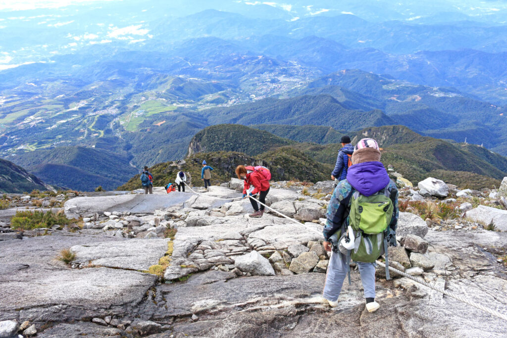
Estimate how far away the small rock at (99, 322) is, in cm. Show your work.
Endpoints: (91, 319), (107, 323)
True size ~ 26.6 cm
Apparent size = sqrt((107 - 91)**2 + (323 - 319)**2) = 16 px
Focal length ~ 280 px
Distance from the camera = focal length * true size / apparent size = 280 * 26.6 / 16 = 465.5 cm
